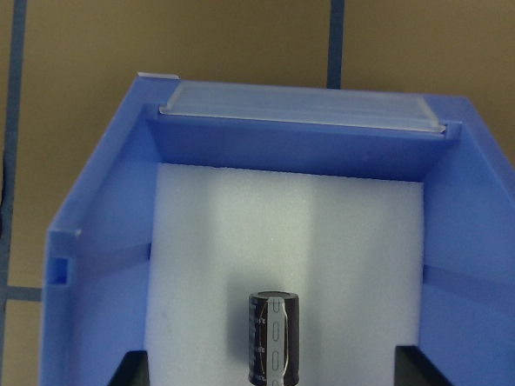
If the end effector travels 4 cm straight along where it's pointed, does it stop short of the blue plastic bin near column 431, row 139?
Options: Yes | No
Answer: Yes
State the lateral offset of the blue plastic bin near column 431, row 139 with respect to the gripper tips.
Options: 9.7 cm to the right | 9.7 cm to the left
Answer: 9.7 cm to the right
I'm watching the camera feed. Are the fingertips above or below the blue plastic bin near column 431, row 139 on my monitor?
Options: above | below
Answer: below
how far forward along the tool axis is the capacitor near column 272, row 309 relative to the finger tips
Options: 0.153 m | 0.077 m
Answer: 0.077 m
